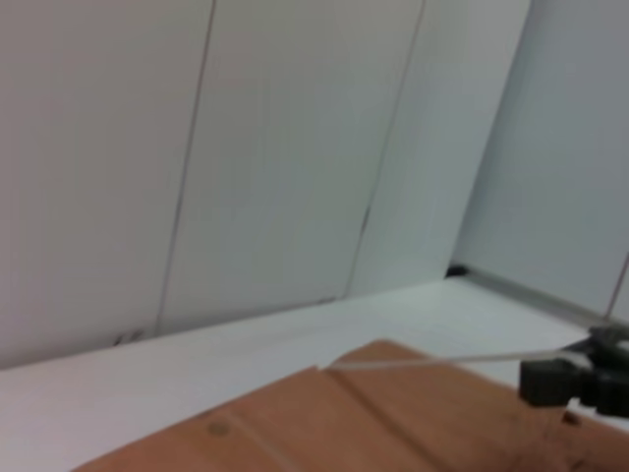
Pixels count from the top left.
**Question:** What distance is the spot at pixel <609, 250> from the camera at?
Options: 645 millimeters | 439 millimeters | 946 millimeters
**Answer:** 946 millimeters

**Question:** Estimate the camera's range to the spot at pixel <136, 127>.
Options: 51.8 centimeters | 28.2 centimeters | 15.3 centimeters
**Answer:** 51.8 centimeters

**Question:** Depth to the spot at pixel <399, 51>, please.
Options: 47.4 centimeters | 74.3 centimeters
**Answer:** 74.3 centimeters

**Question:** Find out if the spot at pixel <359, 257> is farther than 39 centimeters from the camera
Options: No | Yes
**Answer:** Yes

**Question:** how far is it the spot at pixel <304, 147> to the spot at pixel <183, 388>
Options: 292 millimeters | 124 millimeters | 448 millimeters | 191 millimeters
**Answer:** 292 millimeters

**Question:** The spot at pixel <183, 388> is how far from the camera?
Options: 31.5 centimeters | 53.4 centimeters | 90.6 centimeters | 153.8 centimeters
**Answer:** 53.4 centimeters

